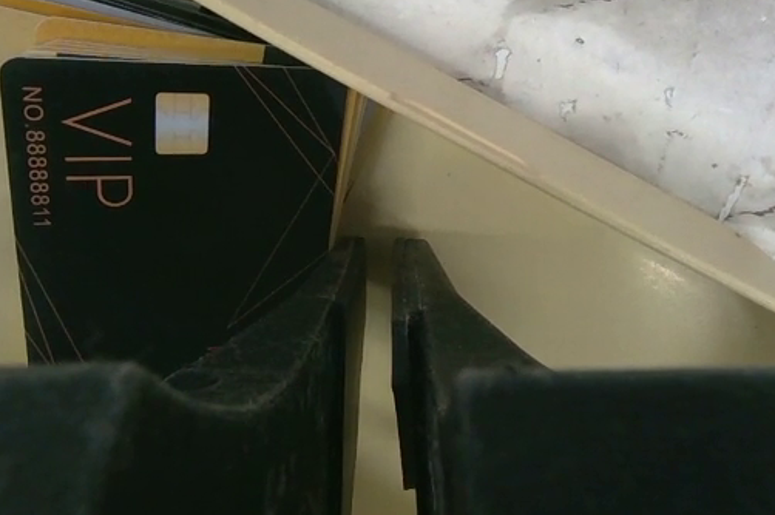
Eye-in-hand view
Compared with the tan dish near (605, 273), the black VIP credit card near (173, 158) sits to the left in the photo.
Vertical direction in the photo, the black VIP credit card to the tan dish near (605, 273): down.
